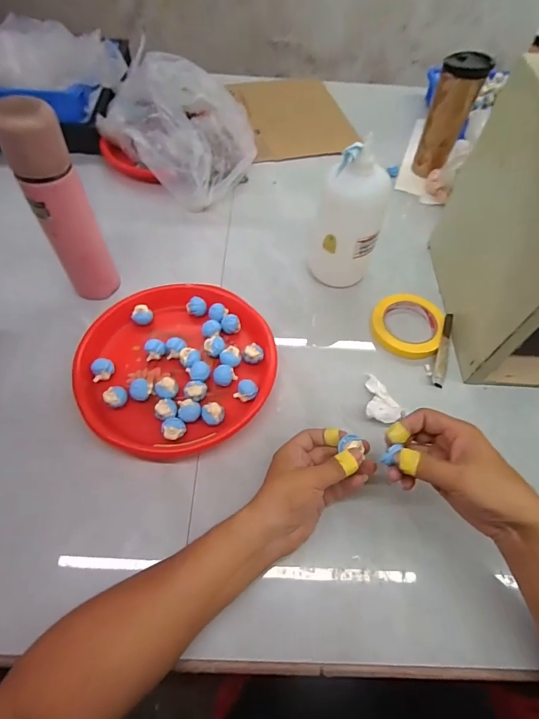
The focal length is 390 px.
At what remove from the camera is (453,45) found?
1721 millimetres

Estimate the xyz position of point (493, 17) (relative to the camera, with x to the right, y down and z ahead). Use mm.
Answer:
(932, -1423, 1602)

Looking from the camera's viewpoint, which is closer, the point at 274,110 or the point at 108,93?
the point at 108,93

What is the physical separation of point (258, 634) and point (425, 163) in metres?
0.824

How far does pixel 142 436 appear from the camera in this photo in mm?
453

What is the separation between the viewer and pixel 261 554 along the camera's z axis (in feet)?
1.193

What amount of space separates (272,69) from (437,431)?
2.034 m

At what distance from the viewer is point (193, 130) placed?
0.635 metres

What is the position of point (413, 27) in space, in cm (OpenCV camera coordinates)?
(63.3, -145.9, 169.5)

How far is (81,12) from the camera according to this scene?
1.563 m

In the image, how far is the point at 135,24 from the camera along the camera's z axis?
1.655 m

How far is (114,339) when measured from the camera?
533mm

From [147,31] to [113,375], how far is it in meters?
1.897

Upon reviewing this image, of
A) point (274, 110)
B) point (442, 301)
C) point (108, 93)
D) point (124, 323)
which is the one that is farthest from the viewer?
point (274, 110)

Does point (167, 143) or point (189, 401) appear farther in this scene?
point (167, 143)

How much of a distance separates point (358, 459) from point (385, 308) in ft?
0.896

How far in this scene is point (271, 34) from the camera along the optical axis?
1.712 m

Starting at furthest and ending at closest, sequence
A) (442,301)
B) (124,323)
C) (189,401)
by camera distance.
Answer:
1. (442,301)
2. (124,323)
3. (189,401)

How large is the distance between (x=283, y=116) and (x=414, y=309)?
23.20 inches

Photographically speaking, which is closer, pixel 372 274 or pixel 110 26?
pixel 372 274

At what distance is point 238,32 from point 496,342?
194.7cm

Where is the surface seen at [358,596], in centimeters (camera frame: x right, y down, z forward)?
(9.1, 24.4, 39.6)

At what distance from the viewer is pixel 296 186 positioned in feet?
2.434
